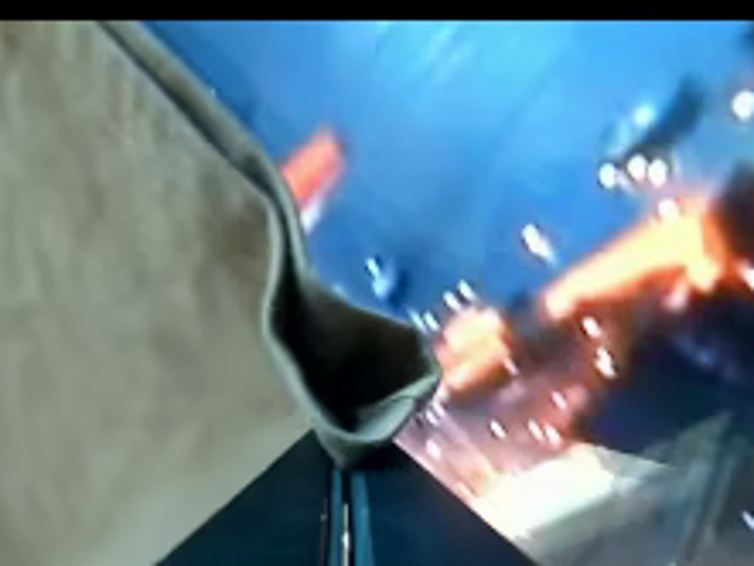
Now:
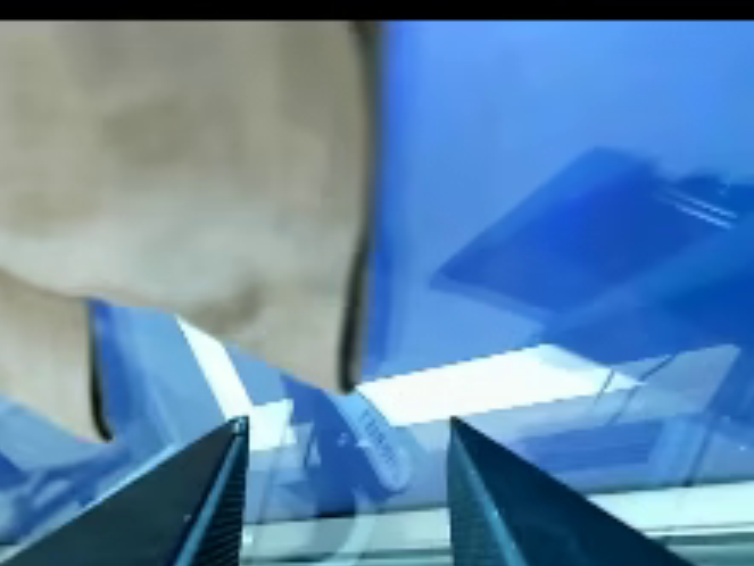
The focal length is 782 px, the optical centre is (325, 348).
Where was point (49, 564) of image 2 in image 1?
on the gripper
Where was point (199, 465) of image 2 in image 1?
on the gripper
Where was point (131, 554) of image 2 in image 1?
on the gripper
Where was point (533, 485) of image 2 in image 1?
on the gripper
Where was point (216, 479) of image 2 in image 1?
on the gripper
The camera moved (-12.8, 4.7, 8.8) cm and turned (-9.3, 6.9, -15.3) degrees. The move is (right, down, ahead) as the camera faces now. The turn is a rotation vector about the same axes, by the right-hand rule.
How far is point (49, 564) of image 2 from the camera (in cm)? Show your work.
Match in image 1: it moves with the camera, so can't triangulate
Depth ≈ 10.2 cm
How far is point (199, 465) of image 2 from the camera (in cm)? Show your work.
Match in image 1: it moves with the camera, so can't triangulate
Depth ≈ 13.7 cm
